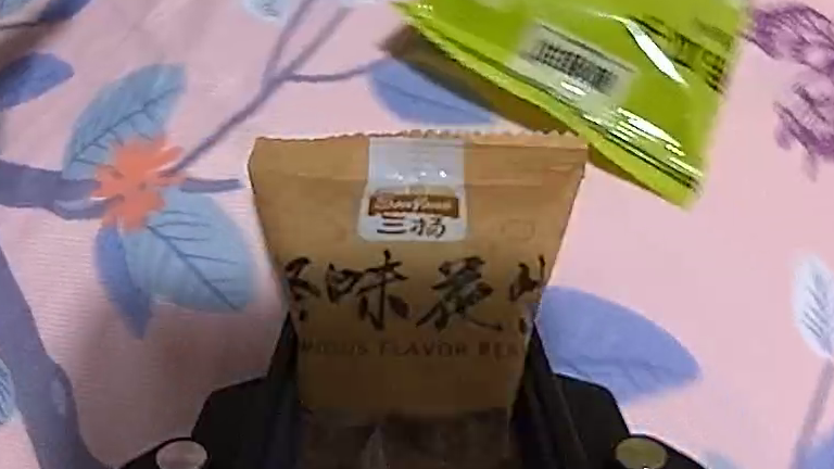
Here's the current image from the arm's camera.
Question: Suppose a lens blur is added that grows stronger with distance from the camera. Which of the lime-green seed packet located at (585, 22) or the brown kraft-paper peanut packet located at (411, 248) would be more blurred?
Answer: The lime-green seed packet

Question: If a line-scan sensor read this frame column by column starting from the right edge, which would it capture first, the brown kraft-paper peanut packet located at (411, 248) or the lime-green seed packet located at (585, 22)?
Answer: The lime-green seed packet

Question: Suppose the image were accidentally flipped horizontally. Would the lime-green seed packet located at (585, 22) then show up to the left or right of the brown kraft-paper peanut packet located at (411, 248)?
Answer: Left

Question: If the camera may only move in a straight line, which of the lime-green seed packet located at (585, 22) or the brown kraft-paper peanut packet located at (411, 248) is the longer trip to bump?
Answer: The lime-green seed packet

